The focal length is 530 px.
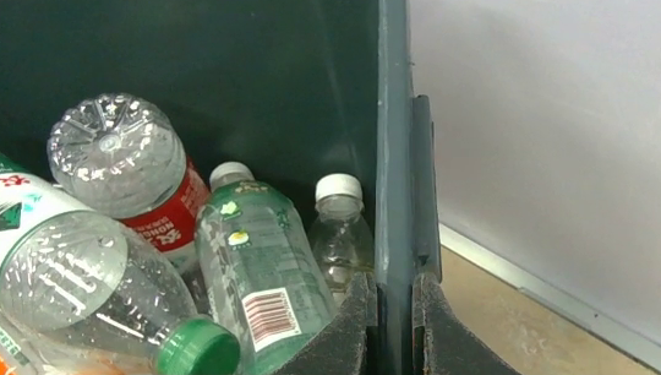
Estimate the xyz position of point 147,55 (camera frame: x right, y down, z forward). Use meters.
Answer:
(-0.094, -0.068, 0.294)

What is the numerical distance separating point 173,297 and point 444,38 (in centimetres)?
23.3

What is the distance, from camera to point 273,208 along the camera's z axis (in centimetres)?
30.5

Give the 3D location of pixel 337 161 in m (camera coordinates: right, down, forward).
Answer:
(0.005, -0.015, 0.325)

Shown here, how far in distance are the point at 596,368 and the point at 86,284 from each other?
1.304ft

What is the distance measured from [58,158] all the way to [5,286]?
80 millimetres

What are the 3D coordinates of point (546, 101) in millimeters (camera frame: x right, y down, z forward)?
(136, -54, 321)

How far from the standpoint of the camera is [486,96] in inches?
14.17

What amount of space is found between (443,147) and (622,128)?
0.171 meters

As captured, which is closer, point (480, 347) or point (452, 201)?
point (480, 347)

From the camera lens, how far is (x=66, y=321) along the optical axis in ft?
0.742

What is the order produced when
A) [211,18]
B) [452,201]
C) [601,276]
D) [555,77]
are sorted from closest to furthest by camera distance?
[211,18], [555,77], [601,276], [452,201]

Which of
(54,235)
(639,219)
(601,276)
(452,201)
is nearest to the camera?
(54,235)

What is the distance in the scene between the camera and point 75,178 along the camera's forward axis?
28.6 cm

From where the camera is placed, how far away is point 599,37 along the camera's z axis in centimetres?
26.3

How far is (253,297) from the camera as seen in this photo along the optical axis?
0.261m

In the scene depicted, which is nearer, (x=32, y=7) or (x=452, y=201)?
(x=32, y=7)

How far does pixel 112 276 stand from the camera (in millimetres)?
232

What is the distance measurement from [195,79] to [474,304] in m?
0.325

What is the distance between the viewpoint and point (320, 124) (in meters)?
0.312

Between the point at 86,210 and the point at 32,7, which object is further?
the point at 32,7

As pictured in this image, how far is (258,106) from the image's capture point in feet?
1.021

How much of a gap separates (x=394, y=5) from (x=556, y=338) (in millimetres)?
362
